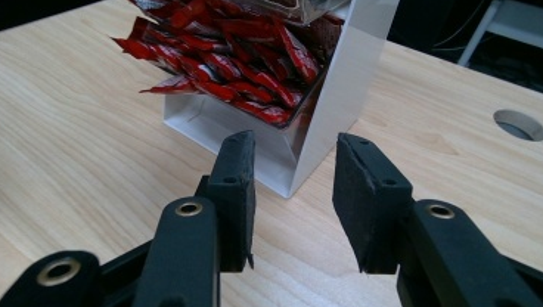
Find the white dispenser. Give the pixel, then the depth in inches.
(x=348, y=67), 8.2 inches
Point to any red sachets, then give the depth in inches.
(x=214, y=53), 7.2 inches
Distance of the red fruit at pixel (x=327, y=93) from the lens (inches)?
No red fruit visible
